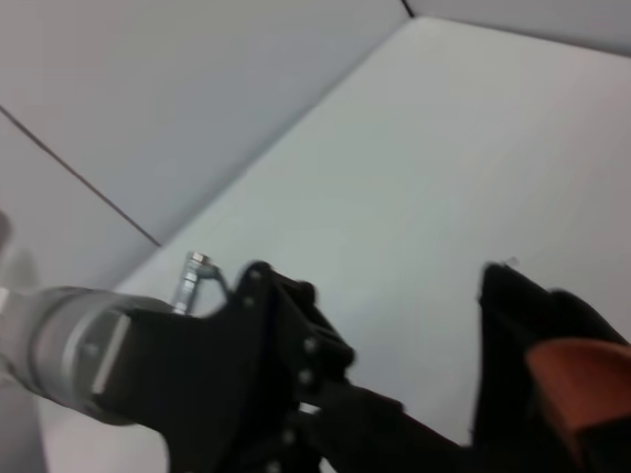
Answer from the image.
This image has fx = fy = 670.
[request] Along the viewing direction, how far away is the surface at (x=21, y=83)? Report lengths in millimeters.
[reply] I'd estimate 650 mm.
[request] Give an estimate of the distance between the surface at (x=341, y=101) and the surface at (x=79, y=19). Report lengths in millimeters.
[reply] Approximately 279 mm.
[request] what is distance between the surface at (x=280, y=42) and the surface at (x=629, y=169)
Report lengths in millimeters.
[reply] 417 mm or so.
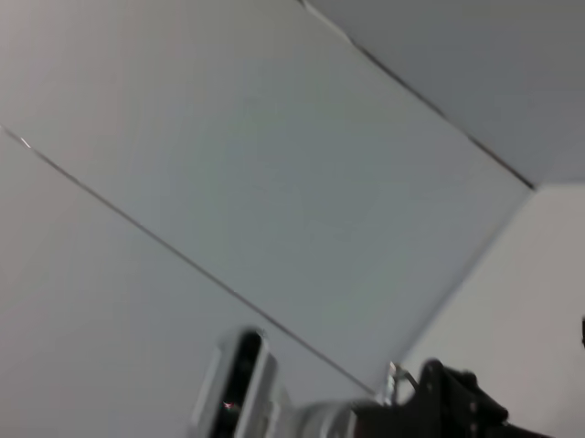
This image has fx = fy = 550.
[request] Along the viewing direction, how far away is the surface at (x=105, y=367)? Report lengths in millimeters.
[reply] I'd estimate 780 mm.
[request] Give an estimate of the distance between the surface at (x=452, y=220) and the surface at (x=336, y=103). Report lengths in millimeters.
[reply] Approximately 249 mm.
[request] what is distance between the surface at (x=26, y=317) and the surface at (x=270, y=296)
Report lengths in millimeters.
[reply] 331 mm or so.
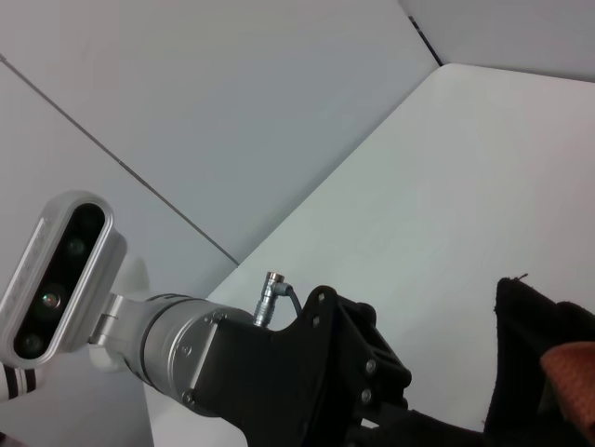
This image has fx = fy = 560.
[request] Along the viewing direction, how far away is the surface at (x=75, y=243)? Report lengths in millimeters.
[reply] I'd estimate 296 mm.
[request] Give an estimate of the distance between the surface at (x=380, y=295) and the surface at (x=519, y=206). Report lengths in millimeters.
[reply] Approximately 155 mm.
[request] what is distance between the surface at (x=216, y=78) and the surface at (x=75, y=243)
Report lengths in millimeters.
[reply] 448 mm or so.
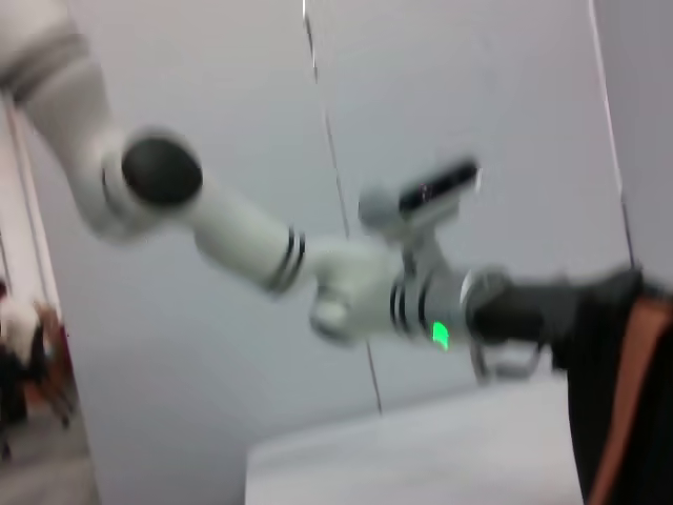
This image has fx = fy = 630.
[request] Along the viewing direction, how far away is the surface at (x=450, y=223)? Report lengths in millimeters.
[reply] I'd estimate 896 mm.
[request] Give an estimate of the distance between the surface at (x=450, y=223) and the surface at (x=53, y=200). Report lengths in millimeters.
[reply] Approximately 536 mm.
[request] what is distance between the surface at (x=245, y=355) and the surface at (x=135, y=167)
Report lengths in millimeters.
[reply] 466 mm or so.
